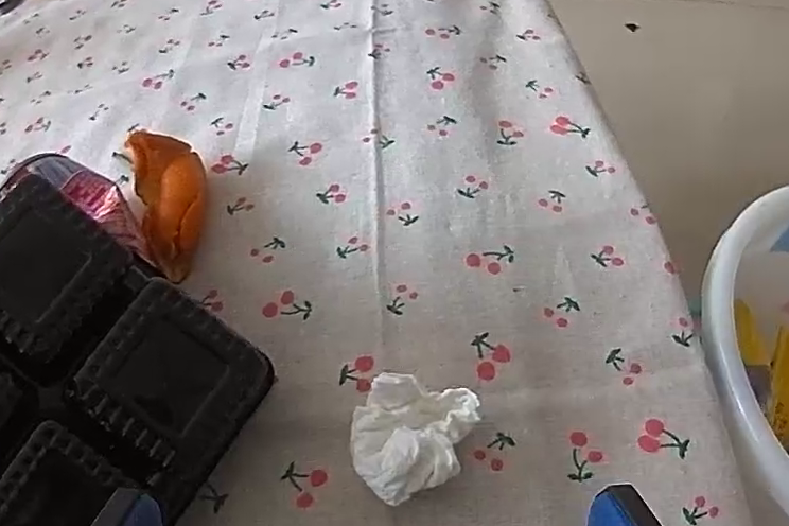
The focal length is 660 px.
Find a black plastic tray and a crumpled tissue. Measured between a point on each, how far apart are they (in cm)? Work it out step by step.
Black plastic tray: at (55, 361), depth ~ 17.4 cm
Crumpled tissue: at (410, 437), depth ~ 19.4 cm
Offset in the image plane ~ 10.6 cm
Depth offset = 19.4 - 17.4 = 2.0 cm
Distance = sqrt(offset in the image plane**2 + depth offset**2) = sqrt(10.6**2 + 2.0**2) = 10.8 cm
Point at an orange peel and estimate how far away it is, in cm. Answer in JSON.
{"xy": [172, 202], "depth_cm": 25.9}
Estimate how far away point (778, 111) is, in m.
0.705
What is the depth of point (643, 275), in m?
0.241
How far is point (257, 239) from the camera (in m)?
0.266
